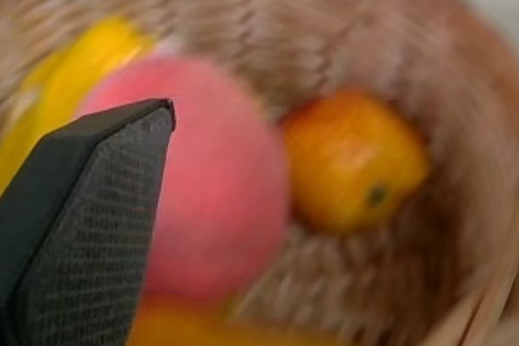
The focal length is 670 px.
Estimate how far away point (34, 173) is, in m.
0.073
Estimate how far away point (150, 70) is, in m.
0.181
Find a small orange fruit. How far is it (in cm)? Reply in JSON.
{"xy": [353, 160], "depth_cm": 22.4}
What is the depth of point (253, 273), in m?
0.186
